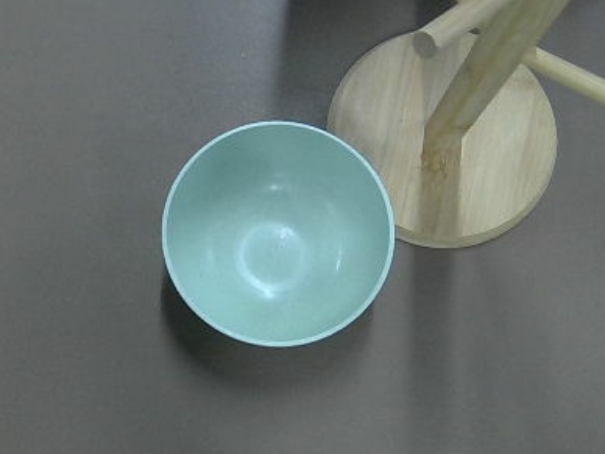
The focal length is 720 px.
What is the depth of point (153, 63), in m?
0.498
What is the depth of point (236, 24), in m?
0.502
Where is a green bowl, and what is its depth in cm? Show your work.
Position in the image: (276, 225)
Endpoints: (162, 234), (393, 234)
Span in pixels = 393 - 162 = 231 px
Physical span: about 13.3 cm
Depth = focal length * physical span / span in pixels = 720 * 13.3 / 231 = 41.5 cm
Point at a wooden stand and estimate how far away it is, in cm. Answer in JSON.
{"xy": [443, 108], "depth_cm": 42.0}
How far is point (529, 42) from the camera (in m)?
0.324
